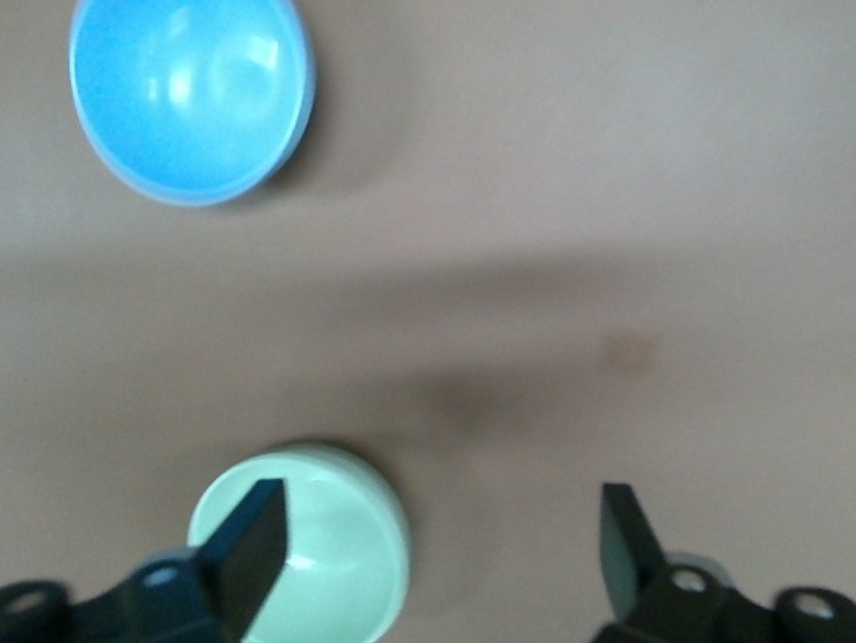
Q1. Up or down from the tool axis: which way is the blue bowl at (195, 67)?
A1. In the gripper's own frame, pointing straight at the blue bowl at (195, 67) requires the gripper to move up.

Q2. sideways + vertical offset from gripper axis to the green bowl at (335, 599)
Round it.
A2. It's 8 centimeters to the left and 16 centimeters down.

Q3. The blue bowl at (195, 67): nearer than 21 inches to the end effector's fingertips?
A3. Yes.

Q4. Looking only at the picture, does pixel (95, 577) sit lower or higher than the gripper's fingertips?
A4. Pixel (95, 577) is lower in the picture.

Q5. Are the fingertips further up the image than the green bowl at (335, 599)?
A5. Yes.

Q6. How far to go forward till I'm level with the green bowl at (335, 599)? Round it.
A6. About 19 centimeters.

